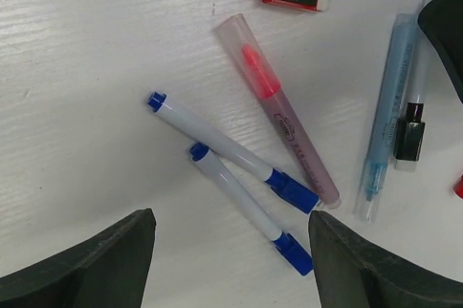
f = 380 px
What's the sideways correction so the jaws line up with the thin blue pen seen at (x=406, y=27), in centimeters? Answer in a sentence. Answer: Taken left-right from the claw, the thin blue pen seen at (x=406, y=27) is located 9.2 cm right.
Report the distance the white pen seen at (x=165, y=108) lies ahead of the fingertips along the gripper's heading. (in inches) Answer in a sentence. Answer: The forward distance from the fingertips along the approach axis to the white pen seen at (x=165, y=108) is 1.8 in.
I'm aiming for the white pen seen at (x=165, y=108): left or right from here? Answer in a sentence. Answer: In the photo, the white pen seen at (x=165, y=108) is found to the left of the gripper.
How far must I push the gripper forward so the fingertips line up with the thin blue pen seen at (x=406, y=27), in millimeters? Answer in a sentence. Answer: Along the gripper's pointing direction, the thin blue pen seen at (x=406, y=27) lies ahead of the fingertips by 105 mm.
